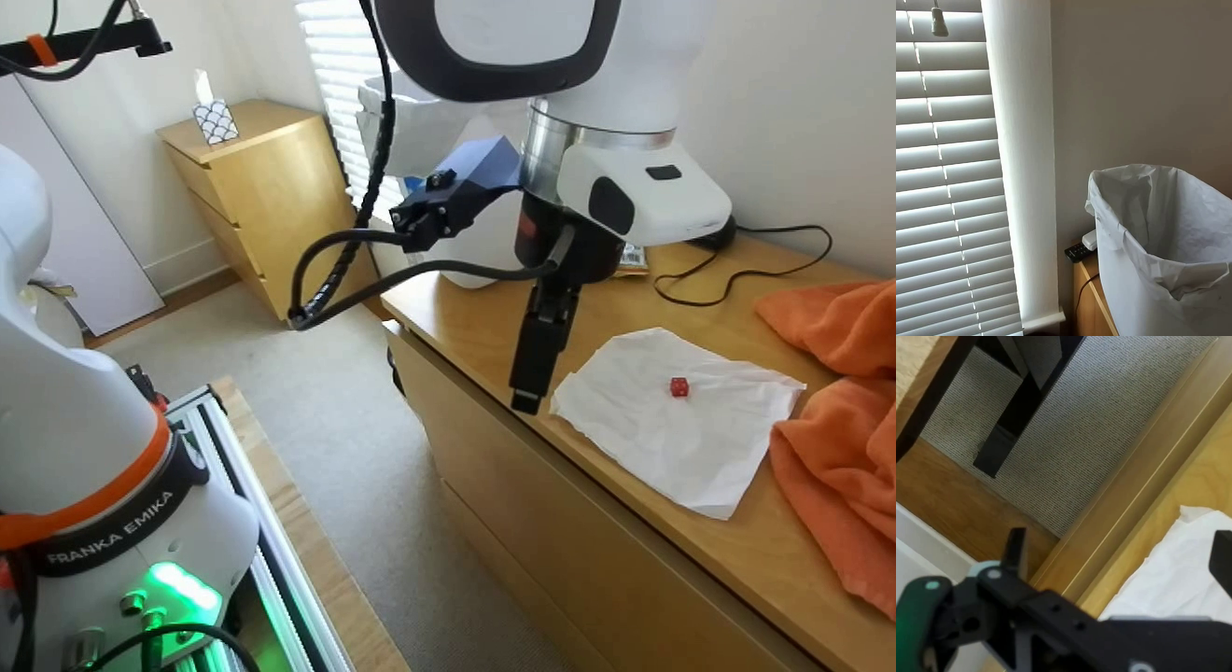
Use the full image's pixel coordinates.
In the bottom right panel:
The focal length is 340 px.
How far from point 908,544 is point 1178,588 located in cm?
85.8

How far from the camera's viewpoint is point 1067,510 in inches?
42.26

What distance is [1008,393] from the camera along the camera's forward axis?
3.461 ft

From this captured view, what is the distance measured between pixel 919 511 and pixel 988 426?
366 mm

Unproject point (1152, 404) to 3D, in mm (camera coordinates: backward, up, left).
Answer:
(-1019, 293, -260)

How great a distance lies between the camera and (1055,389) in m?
1.029

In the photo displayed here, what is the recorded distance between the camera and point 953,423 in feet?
3.543

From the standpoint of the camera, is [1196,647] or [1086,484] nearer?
[1196,647]

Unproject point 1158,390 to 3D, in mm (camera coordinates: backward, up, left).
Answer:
(-1013, 332, -277)

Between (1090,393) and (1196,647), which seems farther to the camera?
(1090,393)

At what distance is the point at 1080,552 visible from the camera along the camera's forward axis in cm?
40.3

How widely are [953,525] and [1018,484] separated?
0.266 meters

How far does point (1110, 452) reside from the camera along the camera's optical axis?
104.0cm

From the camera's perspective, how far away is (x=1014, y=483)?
1.077m

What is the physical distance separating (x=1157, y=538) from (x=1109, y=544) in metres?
0.049

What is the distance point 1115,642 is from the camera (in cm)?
7.6

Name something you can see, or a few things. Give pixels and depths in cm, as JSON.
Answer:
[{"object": "paper towel", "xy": [1164, 584], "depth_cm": 28.3}]
